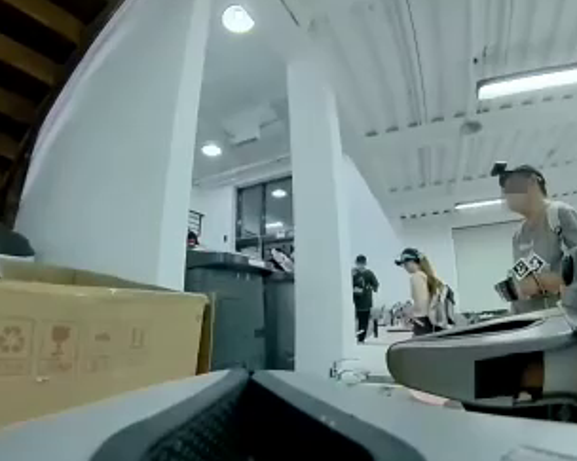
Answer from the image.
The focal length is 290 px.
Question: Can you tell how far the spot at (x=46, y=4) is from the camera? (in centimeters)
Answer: 88 centimeters.

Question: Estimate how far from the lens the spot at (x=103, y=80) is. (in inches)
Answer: 47 inches.

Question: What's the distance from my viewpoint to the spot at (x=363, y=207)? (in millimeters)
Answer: 4469 millimeters.

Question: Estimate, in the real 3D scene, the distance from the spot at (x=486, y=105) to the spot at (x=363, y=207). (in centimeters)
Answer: 230 centimeters.

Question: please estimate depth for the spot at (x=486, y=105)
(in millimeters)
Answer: 2517 millimeters.

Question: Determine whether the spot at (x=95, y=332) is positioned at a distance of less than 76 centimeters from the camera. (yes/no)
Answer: Yes.

